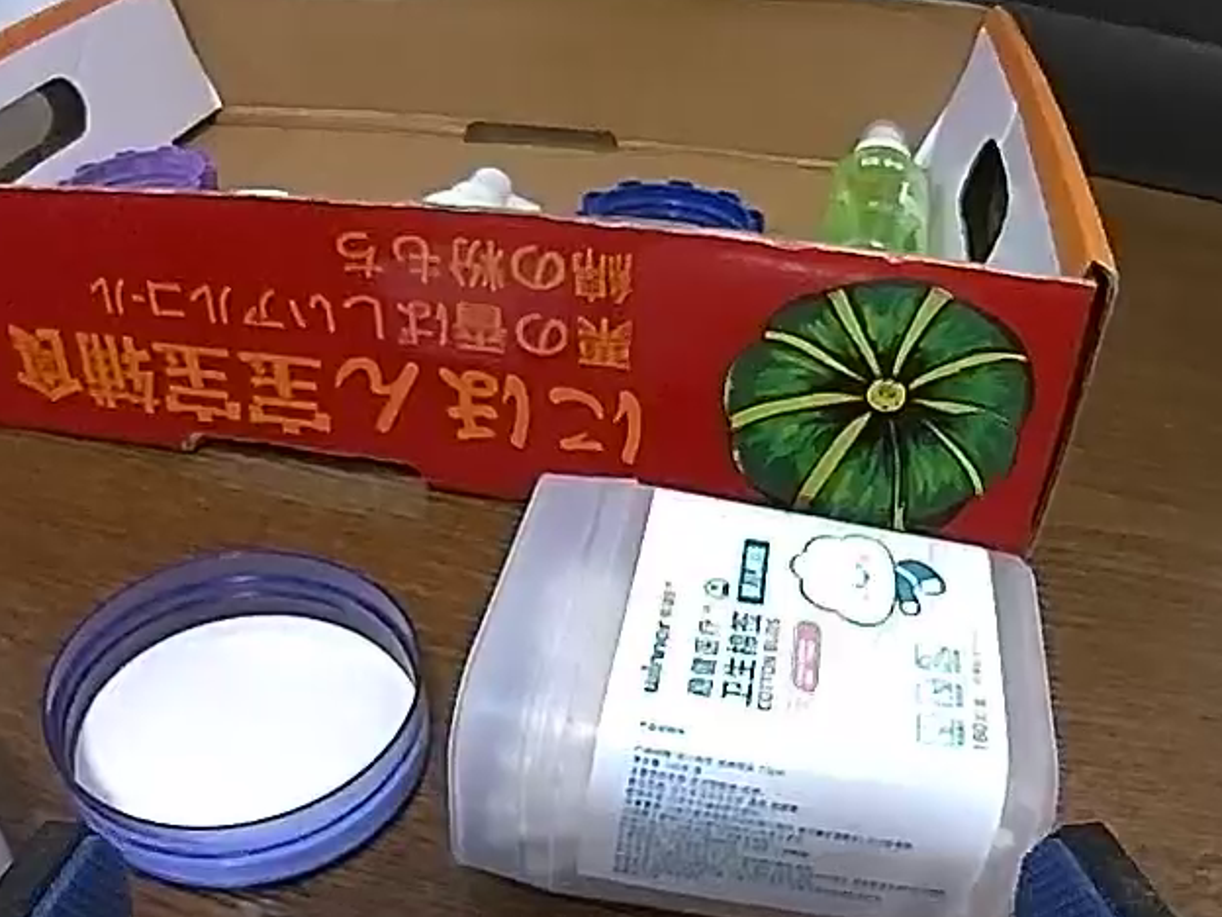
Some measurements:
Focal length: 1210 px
Query: How broad is the translucent white container at pixel (707, 706), in centimetres? Number only.
Result: 8.3
Query: Find the distance between the purple-rimmed round lid at pixel (239, 716) and the camera. (Unit: centimetres) Number only.
Result: 20.6
Query: In this image, which is closer: the translucent white container at pixel (707, 706) or the blue-rimmed lid at pixel (175, 600)?
Result: translucent white container
